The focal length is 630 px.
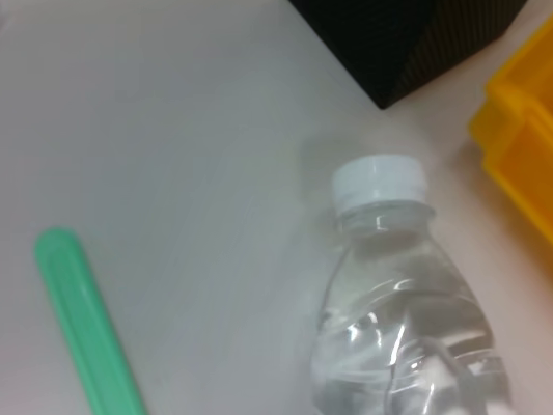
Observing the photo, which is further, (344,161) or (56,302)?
(344,161)

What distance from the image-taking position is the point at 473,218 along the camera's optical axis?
25.2 centimetres

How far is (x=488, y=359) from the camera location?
213mm

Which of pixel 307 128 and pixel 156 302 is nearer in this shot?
pixel 156 302

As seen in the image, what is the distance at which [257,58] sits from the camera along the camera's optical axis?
26.9 cm

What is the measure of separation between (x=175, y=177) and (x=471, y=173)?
4.72 inches

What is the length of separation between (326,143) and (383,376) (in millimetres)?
98

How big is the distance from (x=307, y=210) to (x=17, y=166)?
0.372ft

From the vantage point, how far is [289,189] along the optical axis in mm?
249

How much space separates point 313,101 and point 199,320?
103mm

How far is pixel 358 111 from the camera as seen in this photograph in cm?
26.5

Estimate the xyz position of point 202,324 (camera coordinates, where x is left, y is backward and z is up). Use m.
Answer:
(0.027, -0.226, -0.042)

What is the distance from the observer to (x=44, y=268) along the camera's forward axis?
22.6 centimetres

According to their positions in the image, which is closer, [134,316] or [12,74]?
[134,316]

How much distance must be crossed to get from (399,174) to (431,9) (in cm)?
5.5

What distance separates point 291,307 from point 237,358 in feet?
0.09

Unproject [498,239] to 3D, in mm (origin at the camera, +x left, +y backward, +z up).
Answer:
(-87, -250, -12)

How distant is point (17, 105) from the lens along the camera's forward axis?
0.25 m

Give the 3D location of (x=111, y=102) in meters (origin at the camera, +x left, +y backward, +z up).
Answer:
(0.067, -0.255, 0.043)

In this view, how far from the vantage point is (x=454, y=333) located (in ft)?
0.69

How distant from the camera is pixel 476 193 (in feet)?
0.84
